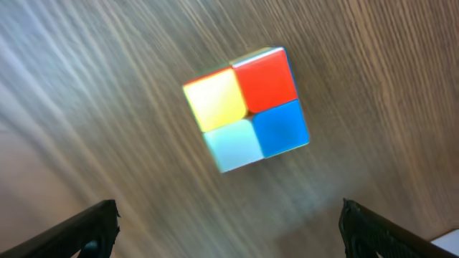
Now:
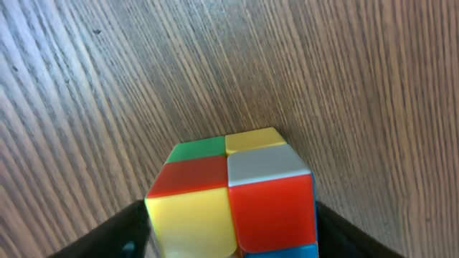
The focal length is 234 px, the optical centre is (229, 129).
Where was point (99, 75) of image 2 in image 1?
[130, 33]
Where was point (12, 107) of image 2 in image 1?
[76, 71]
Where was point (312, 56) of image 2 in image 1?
out of view
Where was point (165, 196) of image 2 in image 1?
[195, 82]
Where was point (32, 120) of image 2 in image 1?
[90, 78]
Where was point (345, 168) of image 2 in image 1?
[324, 71]
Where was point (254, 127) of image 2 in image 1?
[248, 50]
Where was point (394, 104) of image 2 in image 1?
[353, 11]
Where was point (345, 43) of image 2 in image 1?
out of view
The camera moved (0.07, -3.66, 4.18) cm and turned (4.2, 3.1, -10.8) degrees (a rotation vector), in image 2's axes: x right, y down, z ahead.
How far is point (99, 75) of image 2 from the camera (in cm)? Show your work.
Match in image 1: (130, 33)
Lens distortion: small
Without the rotation = (130, 33) rotated by (-4.2, -3.1, 10.8) degrees = (136, 33)
Disparity in y = 33 - 75 = -42 px
Pixels from centre = 33 - 129 = -96 px
Depth = (focal length * move down - pixels from centre * move ahead) / disparity = (234 * (-3.66) - (-96) * 4.18) / (-42) = (-856.44 - (-401.28)) / (-42) = -455.16 / (-42) = 10.8 cm
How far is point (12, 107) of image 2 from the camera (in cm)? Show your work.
Match in image 1: (76, 71)
Lens distortion: small
Without the rotation = (76, 71) rotated by (-4.2, -3.1, 10.8) degrees = (73, 58)
Disparity in x = 73 - 12 = 61 px
Pixels from centre = 73 - 229 = -156 px
Depth = (focal length * move right - pixels from centre * move ahead) / disparity = (234 * 0.07 - (-156) * 4.18) / 61 = (16.38 - (-652.08)) / 61 = 668.46 / 61 = 11.0 cm
